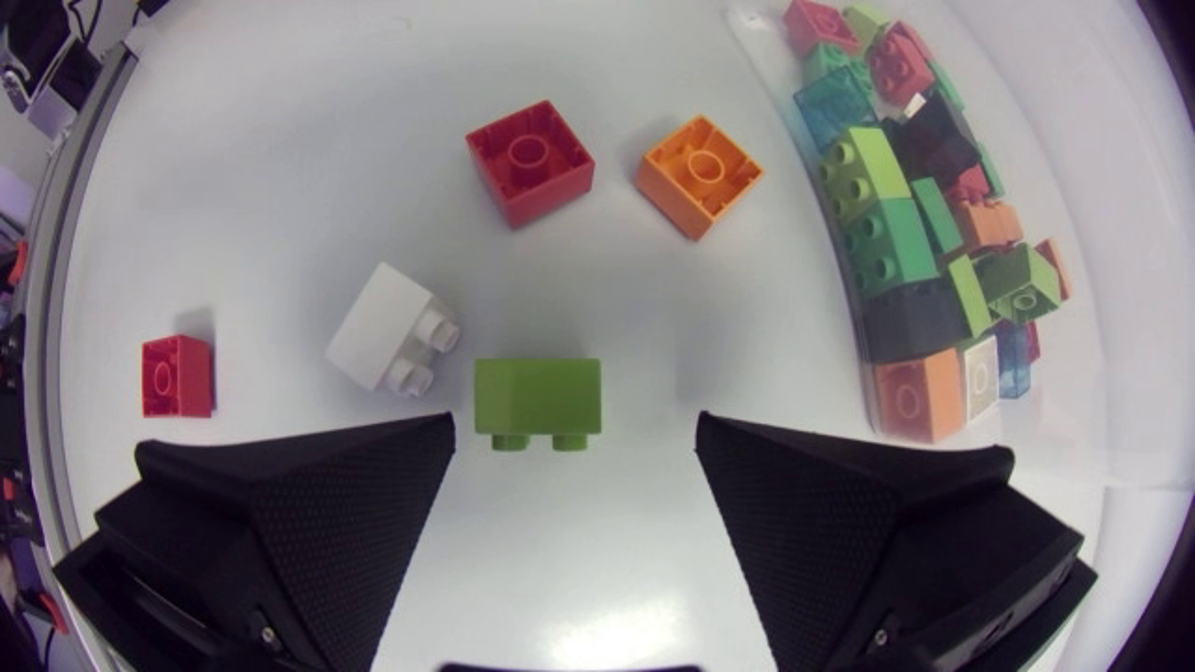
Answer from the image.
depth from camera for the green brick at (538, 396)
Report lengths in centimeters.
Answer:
10.2 cm.
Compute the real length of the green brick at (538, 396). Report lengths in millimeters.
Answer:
About 32 mm, I think.
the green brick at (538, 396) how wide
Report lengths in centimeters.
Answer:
Best guess: 1.8 cm.
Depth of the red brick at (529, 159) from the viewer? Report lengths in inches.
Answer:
It's roughly 5.4 in from the lens.
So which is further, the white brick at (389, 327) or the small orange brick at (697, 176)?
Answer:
The farther one is the small orange brick.
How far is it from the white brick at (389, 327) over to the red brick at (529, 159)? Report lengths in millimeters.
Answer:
Roughly 73 mm in a straight line.
